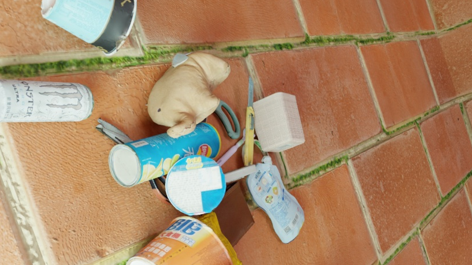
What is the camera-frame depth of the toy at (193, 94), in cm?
93.3
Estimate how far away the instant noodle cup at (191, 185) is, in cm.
90.0
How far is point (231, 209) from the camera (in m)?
1.024
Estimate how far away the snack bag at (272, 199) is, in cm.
115.8
